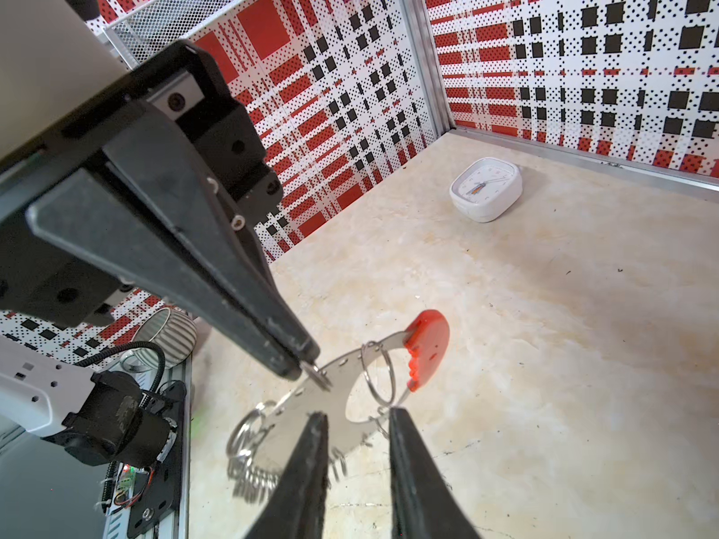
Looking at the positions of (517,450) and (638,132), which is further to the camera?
(638,132)

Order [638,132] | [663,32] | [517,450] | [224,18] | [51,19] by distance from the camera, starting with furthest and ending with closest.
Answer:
[224,18], [638,132], [663,32], [517,450], [51,19]

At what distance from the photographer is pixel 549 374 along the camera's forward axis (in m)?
0.306

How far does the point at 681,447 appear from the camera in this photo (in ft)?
0.780

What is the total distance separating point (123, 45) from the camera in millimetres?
442

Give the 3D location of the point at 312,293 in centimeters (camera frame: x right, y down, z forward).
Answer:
(-8.4, 4.0, 54.4)

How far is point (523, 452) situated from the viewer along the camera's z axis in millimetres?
276

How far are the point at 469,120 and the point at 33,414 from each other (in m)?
0.856

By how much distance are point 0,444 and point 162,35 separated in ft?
2.887

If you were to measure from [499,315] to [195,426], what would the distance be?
1.524 ft

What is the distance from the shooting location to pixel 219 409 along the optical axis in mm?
466

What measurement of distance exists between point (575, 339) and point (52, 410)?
56.5 cm

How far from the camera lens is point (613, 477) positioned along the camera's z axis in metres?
0.243

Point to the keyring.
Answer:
(318,377)

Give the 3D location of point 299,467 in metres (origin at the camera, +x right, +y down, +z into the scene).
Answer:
(-0.014, 0.043, 0.071)

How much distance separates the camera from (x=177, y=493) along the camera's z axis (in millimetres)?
394

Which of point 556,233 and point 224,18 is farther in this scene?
point 224,18

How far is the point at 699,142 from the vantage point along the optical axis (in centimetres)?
38.7
